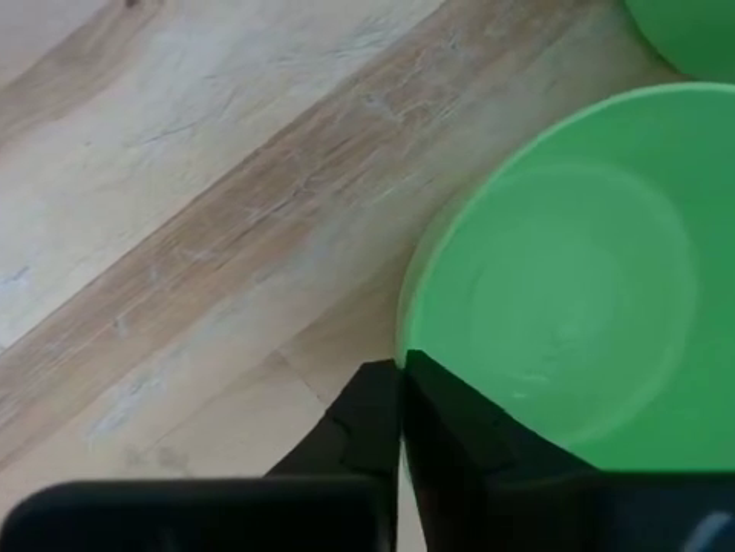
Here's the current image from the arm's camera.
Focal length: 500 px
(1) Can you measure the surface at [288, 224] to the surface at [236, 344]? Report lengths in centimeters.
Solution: approx 3.7 centimeters
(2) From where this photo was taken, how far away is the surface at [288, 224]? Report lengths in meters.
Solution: Roughly 0.135 meters from the viewpoint.
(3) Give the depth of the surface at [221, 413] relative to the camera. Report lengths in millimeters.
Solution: 143 millimeters, roughly.
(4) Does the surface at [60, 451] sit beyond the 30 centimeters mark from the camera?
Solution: No.
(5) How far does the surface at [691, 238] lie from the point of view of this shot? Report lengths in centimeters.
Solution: The surface at [691, 238] sits about 14.2 centimeters away.
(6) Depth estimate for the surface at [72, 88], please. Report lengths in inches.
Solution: Estimated at 4.6 inches.
